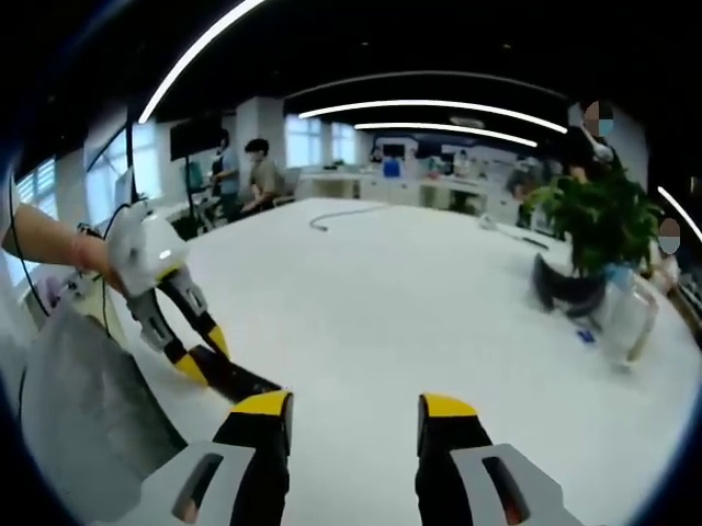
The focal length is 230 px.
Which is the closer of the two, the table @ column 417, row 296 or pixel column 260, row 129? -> the table @ column 417, row 296
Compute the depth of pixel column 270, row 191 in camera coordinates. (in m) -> roughly 2.132 m
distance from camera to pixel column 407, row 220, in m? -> roughly 0.812 m
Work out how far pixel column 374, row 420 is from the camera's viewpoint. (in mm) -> roughly 196 mm
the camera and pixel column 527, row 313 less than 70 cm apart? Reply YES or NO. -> YES
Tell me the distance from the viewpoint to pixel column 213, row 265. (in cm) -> roughly 51.1 cm
